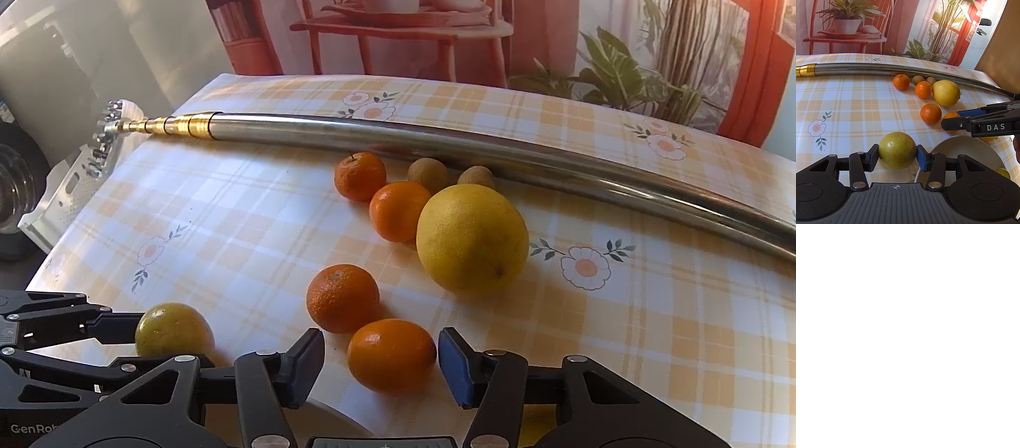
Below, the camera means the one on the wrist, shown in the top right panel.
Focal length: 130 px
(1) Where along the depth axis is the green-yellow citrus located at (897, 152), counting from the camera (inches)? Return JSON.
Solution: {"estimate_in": 4.9}
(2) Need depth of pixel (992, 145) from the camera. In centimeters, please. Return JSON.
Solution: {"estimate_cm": 24.1}
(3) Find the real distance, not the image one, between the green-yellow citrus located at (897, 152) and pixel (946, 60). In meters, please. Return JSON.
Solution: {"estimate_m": 0.751}
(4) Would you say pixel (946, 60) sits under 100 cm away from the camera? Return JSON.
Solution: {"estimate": true}
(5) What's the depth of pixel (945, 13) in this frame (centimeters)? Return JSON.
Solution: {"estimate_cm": 50.6}
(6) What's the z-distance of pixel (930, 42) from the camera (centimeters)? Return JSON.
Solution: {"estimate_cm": 64.3}
